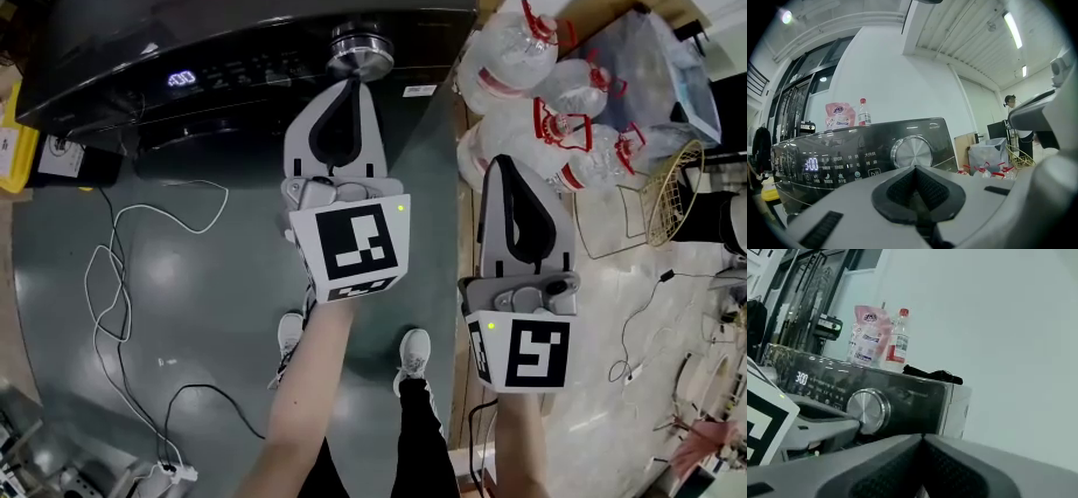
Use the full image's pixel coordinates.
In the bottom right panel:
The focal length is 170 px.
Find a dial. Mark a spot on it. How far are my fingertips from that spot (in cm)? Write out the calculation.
Where the fingertips would meet: at (916, 435), depth ≈ 10.7 cm
Dial: at (865, 406), depth ≈ 23.1 cm
Forward = object depth − fingertip depth = 23.1 − 10.7 = 12.4 cm
Right of the fingertips ≈ -7.9 cm
Down from the fingertips ≈ 1.9 cm
Distance = √(forward² + right² + down²) = √(12.4² + (-7.9)² + 1.9²) = 14.8 cm
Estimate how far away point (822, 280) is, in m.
2.196
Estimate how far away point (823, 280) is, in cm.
217.9
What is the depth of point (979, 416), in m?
0.917
